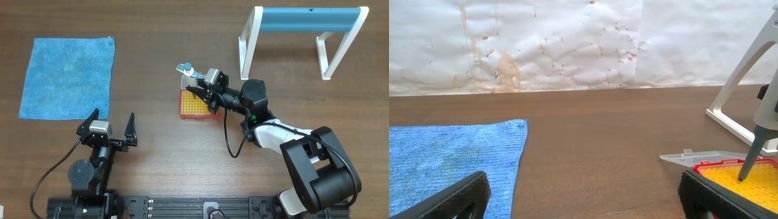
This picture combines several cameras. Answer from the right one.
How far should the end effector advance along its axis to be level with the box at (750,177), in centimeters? Roughly 14.2 centimeters ahead of the tips.
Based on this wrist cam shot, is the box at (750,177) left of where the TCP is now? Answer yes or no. no
